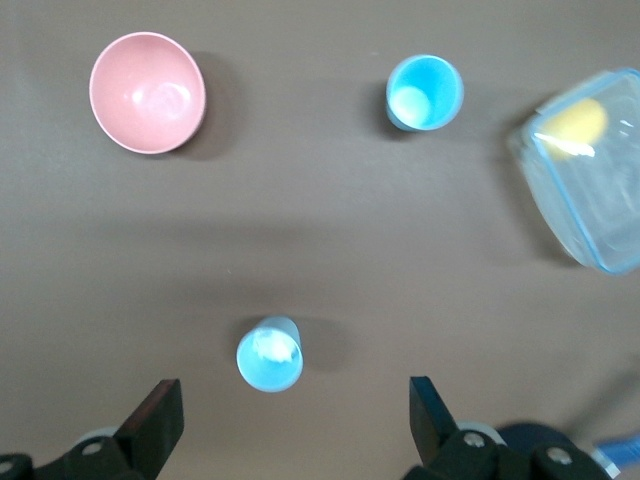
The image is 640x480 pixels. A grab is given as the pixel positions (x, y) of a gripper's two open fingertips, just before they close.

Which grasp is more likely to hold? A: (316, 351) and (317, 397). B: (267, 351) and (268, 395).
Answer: B

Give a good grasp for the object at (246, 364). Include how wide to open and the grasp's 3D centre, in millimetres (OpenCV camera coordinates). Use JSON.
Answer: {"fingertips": [[243, 332], [306, 356]], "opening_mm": 90, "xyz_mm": [-63, 137, 514]}

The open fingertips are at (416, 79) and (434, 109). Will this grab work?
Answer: No

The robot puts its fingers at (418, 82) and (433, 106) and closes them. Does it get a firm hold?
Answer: No

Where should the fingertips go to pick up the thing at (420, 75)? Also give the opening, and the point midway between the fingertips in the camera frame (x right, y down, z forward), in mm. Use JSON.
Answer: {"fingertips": [[386, 79], [438, 130]], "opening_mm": 90, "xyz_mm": [112, -168, 477]}

